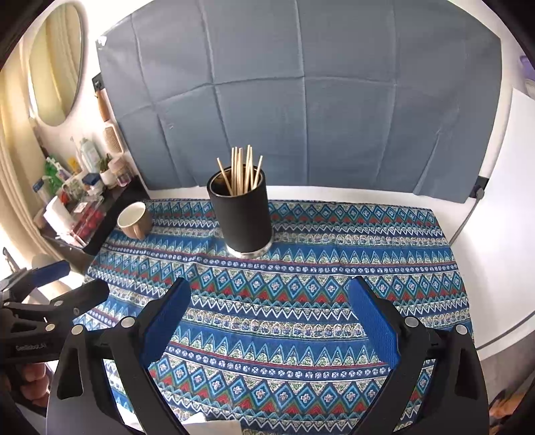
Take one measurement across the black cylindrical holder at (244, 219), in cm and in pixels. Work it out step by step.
True size: about 10.0 cm
Opposite edges: (216, 217), (268, 210)
Size in pixels = sqrt((268 - 216)^2 + (217 - 210)^2) = 52 px
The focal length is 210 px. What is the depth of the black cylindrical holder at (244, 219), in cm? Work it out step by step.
Depth = focal length * true size / size in pixels = 210 * 10.0 / 52 = 40.4 cm
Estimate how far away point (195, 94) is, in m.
0.411
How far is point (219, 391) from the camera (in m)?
0.253
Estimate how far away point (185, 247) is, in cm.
47.4
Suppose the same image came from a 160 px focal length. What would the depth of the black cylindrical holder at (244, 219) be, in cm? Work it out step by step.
Depth = focal length * true size / size in pixels = 160 * 10.0 / 52 = 30.8 cm
